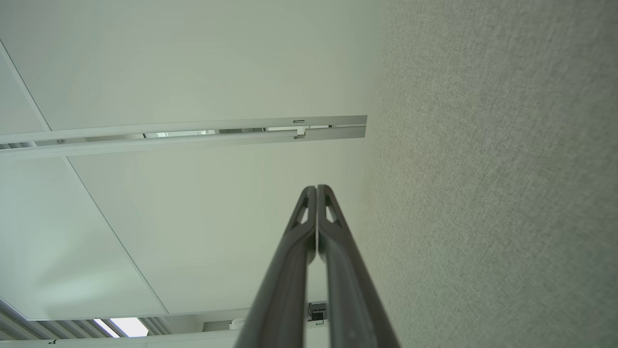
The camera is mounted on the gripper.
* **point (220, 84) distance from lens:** 27 inches.
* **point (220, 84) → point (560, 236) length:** 29 inches.
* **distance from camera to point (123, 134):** 29 inches.
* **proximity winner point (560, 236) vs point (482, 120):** Point (560, 236).
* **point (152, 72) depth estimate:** 26 inches.
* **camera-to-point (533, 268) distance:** 5 inches.
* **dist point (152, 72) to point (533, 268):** 33 inches.
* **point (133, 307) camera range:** 46 inches.
